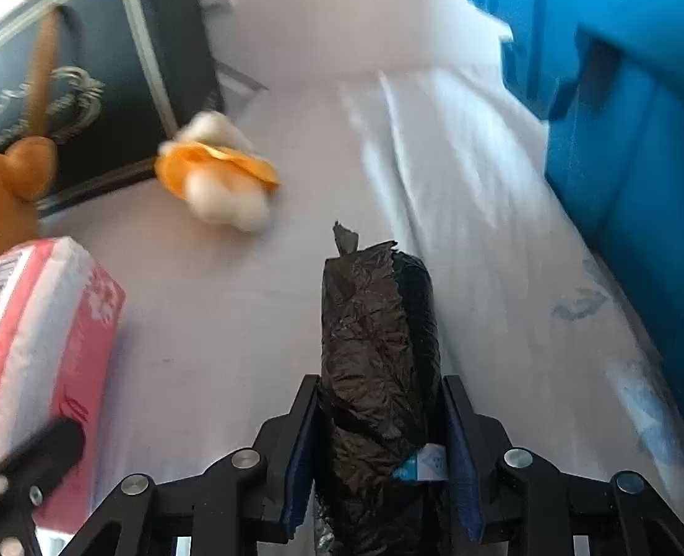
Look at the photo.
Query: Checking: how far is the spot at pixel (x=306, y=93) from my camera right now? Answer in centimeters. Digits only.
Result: 31.2
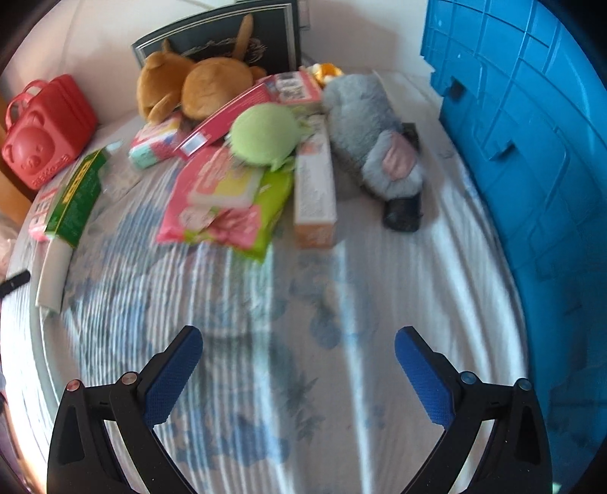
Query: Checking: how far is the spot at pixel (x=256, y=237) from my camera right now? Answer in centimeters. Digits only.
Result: 17.3
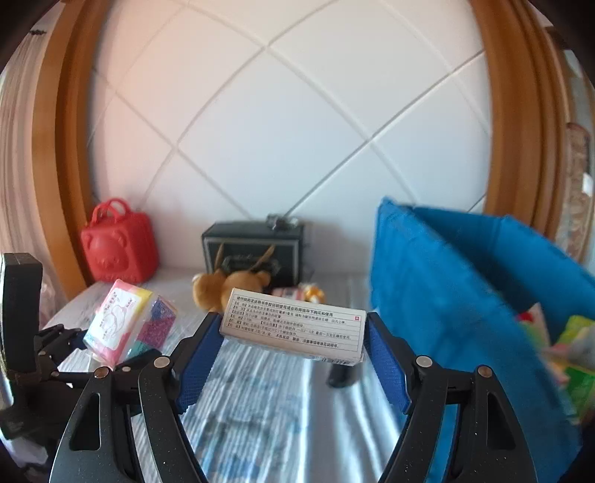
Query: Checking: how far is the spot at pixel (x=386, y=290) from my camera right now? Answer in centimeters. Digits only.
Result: 36.8
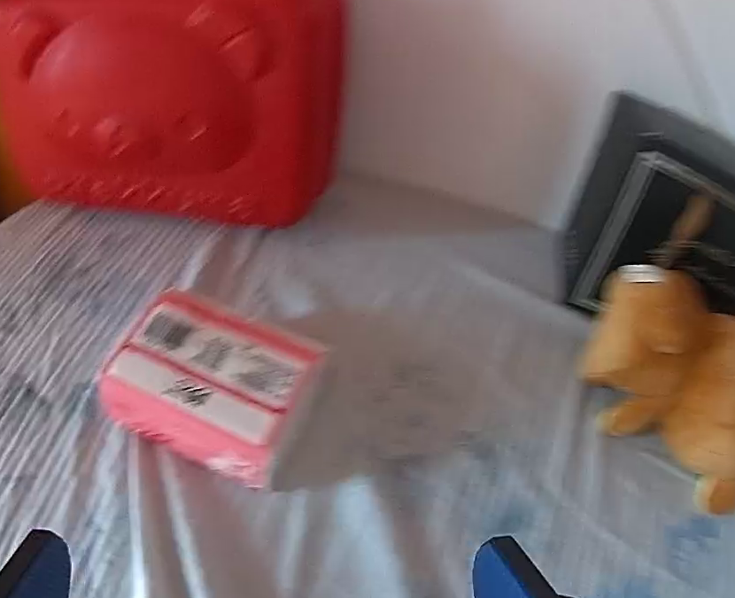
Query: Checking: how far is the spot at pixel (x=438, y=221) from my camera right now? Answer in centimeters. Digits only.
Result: 51.2
